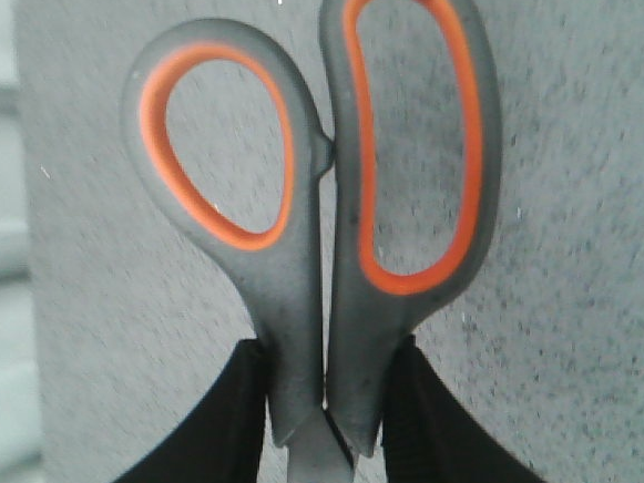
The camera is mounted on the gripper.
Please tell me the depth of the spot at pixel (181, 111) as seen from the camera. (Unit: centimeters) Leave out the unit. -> 37.1
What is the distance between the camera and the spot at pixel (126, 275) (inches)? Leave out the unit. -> 16.1
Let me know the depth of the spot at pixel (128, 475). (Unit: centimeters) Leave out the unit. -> 6.7
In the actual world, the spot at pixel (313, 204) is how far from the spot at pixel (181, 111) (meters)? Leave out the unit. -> 0.296
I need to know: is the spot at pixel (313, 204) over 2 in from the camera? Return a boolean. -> true
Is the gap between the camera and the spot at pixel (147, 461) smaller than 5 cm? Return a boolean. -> false
